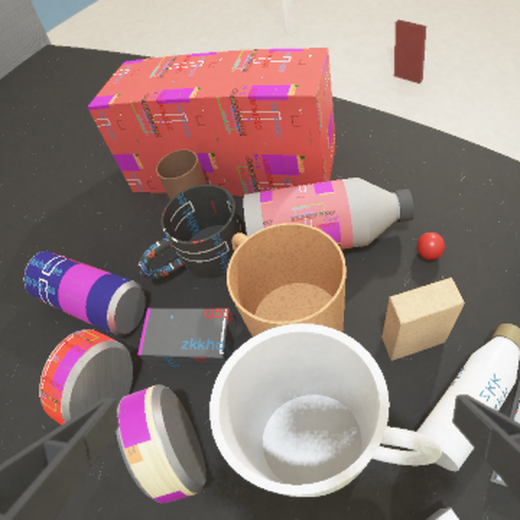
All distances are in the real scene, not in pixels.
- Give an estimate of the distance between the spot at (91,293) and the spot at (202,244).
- 11 centimetres.
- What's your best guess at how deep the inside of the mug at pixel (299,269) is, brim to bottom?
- 8 centimetres.
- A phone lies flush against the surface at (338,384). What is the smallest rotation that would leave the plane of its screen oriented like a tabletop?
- 87°.
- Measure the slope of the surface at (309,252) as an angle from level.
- 89°.
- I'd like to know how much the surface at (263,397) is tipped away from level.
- 87°.
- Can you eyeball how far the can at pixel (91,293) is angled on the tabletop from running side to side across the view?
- 23°.
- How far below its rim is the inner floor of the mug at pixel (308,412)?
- 11 centimetres.
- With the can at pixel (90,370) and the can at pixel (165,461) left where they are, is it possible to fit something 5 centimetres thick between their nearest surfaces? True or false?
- False.
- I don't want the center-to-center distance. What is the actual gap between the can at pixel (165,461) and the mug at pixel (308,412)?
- 4 centimetres.
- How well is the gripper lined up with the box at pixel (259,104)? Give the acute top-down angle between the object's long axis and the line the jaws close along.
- 13°.
